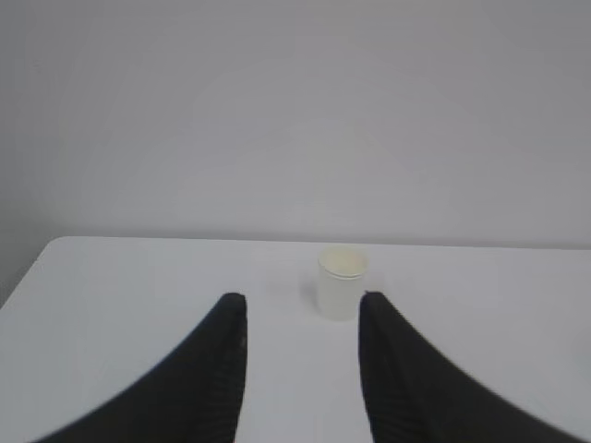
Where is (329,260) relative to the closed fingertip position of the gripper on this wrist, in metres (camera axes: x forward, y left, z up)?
(0.497, -0.044, -0.042)

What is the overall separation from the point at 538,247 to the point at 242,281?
56.0cm

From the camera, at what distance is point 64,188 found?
2.389 feet

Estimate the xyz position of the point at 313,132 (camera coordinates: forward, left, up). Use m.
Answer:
(0.706, -0.028, 0.115)

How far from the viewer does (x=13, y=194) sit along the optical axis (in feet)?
2.391

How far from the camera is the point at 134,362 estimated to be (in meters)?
0.518

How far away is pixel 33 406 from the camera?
1.502ft

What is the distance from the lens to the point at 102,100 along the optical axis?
657 millimetres

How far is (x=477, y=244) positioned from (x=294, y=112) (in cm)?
42.3

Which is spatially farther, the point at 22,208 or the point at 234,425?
the point at 22,208

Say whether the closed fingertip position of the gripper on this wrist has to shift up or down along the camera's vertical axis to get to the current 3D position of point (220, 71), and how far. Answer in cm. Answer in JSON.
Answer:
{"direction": "up", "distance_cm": 22.3}

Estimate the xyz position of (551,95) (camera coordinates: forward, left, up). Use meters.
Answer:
(0.693, -0.387, 0.168)

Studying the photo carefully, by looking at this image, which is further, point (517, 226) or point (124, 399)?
point (517, 226)

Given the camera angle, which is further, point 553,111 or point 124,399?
point 553,111

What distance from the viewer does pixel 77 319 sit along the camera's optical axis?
1.868 ft

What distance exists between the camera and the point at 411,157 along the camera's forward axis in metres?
0.739

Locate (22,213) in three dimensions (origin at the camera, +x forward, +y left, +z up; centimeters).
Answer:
(74.8, 44.5, -1.2)

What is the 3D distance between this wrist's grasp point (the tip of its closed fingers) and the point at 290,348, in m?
0.462

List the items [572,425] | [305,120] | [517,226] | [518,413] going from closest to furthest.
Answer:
[518,413], [572,425], [305,120], [517,226]

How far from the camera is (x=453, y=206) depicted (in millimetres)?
791

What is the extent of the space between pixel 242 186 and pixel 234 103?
0.142 m

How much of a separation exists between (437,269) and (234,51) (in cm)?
46.2

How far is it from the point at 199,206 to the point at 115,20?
0.301 meters

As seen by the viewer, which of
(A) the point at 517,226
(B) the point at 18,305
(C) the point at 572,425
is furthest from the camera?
(A) the point at 517,226

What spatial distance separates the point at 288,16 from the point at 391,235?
0.412 meters

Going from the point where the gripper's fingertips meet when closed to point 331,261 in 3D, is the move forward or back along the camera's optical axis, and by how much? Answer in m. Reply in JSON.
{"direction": "forward", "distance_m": 0.499}

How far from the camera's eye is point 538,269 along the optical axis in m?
0.769
